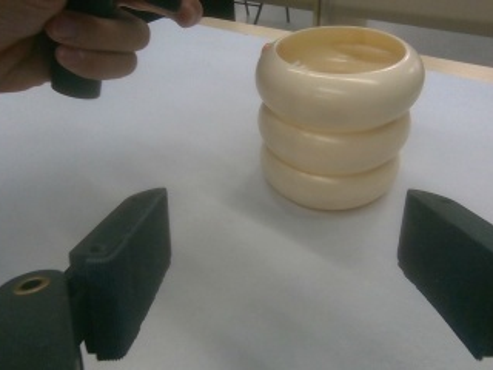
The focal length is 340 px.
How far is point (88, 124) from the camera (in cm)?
34.7
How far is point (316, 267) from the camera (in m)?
0.21
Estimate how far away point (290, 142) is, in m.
0.21
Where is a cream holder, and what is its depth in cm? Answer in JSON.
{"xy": [345, 158], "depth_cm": 20.1}
